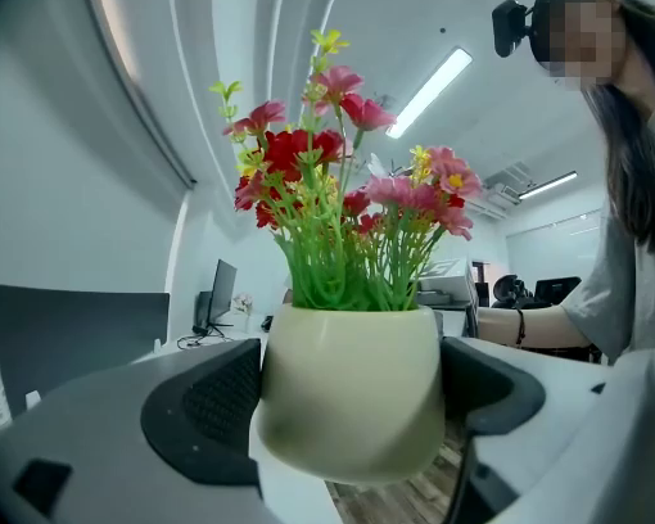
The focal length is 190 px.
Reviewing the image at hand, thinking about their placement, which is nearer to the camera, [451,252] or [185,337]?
[185,337]

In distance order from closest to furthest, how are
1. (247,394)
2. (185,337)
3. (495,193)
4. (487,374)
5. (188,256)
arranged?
(487,374) → (247,394) → (185,337) → (188,256) → (495,193)

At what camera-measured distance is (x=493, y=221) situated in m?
3.168

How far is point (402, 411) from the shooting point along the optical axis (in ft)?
0.201

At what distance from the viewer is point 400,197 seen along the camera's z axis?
7.9 cm

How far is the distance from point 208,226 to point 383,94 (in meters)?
2.031

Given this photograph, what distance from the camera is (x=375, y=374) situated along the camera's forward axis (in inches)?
2.48

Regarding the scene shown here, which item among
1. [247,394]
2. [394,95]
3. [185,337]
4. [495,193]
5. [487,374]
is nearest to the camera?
[487,374]

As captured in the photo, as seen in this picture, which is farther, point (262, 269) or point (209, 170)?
point (262, 269)

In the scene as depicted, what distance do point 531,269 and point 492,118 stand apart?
106.40 inches

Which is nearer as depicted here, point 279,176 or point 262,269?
point 279,176

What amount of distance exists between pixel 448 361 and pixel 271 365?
77 millimetres

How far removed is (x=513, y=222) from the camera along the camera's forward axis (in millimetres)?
2736

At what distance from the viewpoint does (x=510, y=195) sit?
8.070ft

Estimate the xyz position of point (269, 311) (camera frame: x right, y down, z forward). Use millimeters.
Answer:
(-649, 546, 2120)

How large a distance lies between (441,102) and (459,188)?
2477 millimetres

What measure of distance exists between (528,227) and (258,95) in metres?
4.354

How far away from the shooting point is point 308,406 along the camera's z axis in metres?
0.066

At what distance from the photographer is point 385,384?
0.062m

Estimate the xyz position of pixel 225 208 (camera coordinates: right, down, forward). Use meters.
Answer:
(-0.938, -0.469, 1.663)

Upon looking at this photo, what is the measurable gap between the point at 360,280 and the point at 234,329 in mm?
1464

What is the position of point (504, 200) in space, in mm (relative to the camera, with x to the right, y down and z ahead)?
(3297, -1130, 2646)

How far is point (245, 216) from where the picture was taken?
2166 millimetres
